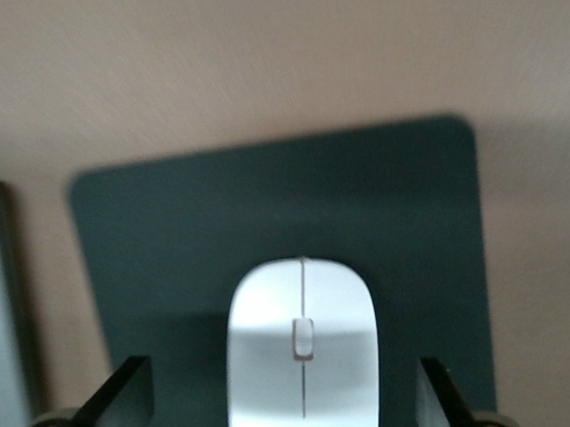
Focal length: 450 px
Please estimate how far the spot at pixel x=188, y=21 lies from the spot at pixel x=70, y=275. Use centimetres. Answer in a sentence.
Measured in 3D, the distance from the spot at pixel x=188, y=21 to the spot at pixel x=70, y=275 is 11.2 cm.
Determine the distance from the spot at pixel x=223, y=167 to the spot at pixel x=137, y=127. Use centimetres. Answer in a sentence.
From the spot at pixel x=223, y=167 to the spot at pixel x=137, y=127 it is 3.6 cm.
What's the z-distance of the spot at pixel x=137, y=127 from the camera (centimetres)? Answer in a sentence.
Relative to the camera, the spot at pixel x=137, y=127 sits at a depth of 17.7 cm.
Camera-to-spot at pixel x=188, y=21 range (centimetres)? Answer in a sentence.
The spot at pixel x=188, y=21 is at a depth of 16.8 cm.
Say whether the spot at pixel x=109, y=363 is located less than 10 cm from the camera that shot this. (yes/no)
No.
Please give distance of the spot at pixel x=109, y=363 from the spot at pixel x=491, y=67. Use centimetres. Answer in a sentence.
The distance from the spot at pixel x=109, y=363 to the spot at pixel x=491, y=67 is 19.6 cm.
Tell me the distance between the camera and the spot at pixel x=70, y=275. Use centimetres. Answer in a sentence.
The estimated depth of the spot at pixel x=70, y=275 from the camera is 19.0 cm.
